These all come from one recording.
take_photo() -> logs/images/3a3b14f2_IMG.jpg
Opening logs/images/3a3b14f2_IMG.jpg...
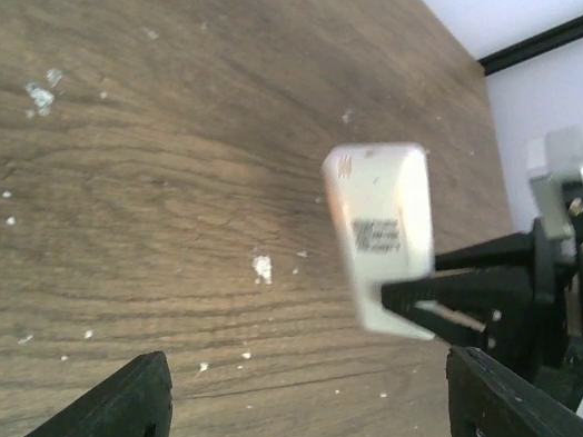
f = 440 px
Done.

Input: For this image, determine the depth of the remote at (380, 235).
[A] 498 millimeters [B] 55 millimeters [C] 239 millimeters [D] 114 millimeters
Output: [C] 239 millimeters
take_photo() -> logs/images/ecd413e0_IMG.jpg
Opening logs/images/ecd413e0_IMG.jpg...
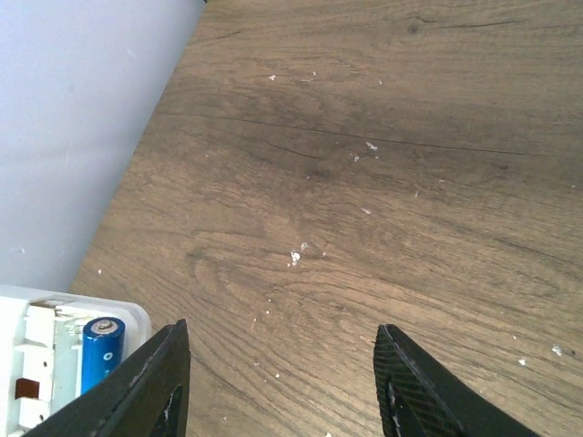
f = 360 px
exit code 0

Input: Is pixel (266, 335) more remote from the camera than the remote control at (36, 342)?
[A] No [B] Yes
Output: [B] Yes
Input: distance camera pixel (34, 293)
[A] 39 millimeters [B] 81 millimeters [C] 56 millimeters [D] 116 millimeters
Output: [D] 116 millimeters
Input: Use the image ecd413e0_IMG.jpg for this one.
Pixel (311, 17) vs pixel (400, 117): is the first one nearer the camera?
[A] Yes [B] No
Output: [B] No
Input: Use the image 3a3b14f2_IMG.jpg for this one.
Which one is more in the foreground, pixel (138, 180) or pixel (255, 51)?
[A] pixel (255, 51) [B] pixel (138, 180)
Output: [B] pixel (138, 180)
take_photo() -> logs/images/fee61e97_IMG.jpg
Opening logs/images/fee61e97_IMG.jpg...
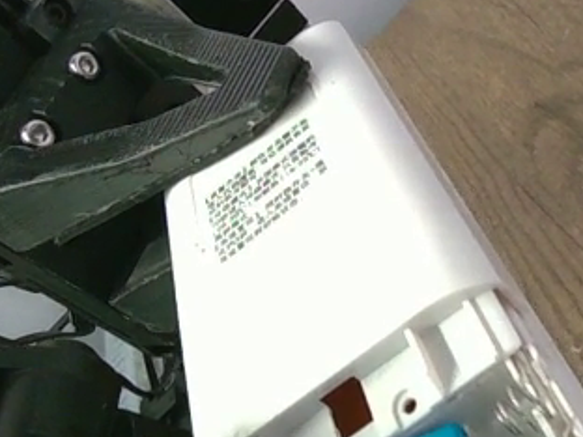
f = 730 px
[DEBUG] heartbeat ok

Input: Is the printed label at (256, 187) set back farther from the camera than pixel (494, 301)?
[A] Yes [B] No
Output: [A] Yes
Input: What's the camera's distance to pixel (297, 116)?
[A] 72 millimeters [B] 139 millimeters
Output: [B] 139 millimeters
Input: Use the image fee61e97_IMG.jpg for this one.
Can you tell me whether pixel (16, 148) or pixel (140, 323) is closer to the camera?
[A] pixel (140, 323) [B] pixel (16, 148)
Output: [B] pixel (16, 148)
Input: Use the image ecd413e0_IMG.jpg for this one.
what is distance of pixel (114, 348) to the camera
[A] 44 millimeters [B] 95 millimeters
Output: [B] 95 millimeters
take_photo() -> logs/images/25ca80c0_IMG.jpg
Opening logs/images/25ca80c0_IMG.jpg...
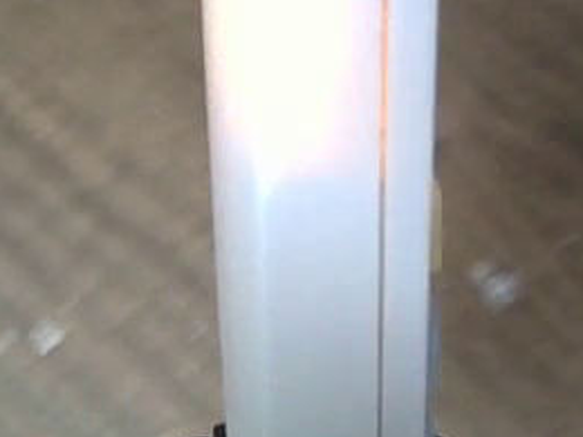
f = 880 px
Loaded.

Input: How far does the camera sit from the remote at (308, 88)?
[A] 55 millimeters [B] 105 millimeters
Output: [A] 55 millimeters
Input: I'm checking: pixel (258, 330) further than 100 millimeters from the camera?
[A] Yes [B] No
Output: [B] No
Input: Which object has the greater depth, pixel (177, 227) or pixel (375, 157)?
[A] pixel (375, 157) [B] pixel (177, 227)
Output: [B] pixel (177, 227)
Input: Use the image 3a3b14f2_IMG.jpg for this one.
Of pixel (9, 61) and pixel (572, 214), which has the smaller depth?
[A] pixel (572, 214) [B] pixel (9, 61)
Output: [A] pixel (572, 214)
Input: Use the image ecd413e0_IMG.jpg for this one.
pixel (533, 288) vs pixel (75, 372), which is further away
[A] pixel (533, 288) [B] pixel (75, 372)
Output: [A] pixel (533, 288)
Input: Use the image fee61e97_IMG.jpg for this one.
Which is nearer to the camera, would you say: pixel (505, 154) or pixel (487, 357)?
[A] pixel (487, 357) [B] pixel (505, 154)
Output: [A] pixel (487, 357)
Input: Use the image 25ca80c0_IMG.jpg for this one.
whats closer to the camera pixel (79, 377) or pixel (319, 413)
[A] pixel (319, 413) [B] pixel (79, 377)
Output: [A] pixel (319, 413)
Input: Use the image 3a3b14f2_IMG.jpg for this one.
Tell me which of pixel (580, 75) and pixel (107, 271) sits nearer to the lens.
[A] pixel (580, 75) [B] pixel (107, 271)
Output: [B] pixel (107, 271)
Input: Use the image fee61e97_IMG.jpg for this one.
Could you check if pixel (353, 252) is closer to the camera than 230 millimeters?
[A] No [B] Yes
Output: [B] Yes
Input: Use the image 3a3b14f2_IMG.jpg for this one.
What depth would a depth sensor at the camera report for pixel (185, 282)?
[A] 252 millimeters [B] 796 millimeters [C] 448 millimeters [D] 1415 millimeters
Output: [A] 252 millimeters
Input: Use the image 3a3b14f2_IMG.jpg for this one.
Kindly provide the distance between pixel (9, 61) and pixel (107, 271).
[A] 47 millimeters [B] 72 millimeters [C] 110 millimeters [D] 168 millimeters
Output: [C] 110 millimeters
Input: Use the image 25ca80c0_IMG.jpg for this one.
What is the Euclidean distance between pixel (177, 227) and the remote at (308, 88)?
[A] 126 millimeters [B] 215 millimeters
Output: [A] 126 millimeters
